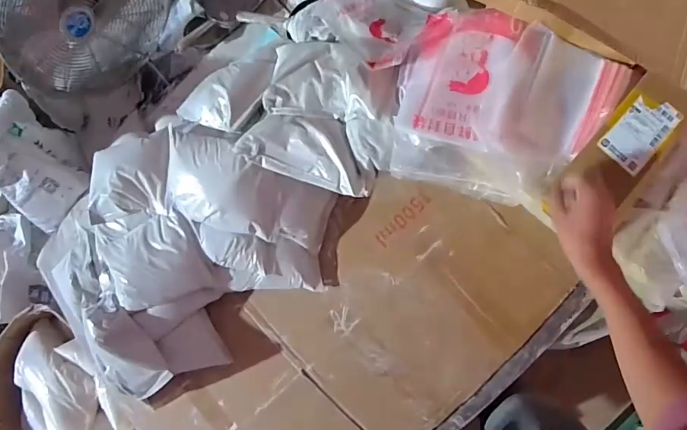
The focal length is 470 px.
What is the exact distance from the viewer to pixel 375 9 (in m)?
0.83

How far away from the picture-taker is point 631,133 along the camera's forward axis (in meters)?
0.57

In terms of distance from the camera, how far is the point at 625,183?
56.7 cm

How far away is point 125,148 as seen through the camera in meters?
0.87

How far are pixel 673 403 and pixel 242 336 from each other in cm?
76.2

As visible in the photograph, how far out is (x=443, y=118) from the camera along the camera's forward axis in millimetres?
693

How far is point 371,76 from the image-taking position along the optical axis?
75.1 cm

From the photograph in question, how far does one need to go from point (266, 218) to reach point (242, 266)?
0.11 m

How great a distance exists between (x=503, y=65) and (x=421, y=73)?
0.444ft

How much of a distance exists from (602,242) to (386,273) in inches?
17.24

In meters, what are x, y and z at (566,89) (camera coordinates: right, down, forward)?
(0.349, -0.191, 0.659)

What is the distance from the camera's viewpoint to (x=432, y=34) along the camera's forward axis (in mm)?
749

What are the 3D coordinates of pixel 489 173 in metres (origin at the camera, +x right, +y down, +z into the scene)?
(0.220, -0.061, 0.684)

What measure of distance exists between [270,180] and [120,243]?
0.36m

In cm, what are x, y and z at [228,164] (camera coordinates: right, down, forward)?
(-20.0, -8.1, 79.7)

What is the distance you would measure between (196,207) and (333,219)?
25.6cm

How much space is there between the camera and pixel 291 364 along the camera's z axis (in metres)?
0.88

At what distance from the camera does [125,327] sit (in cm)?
85.0
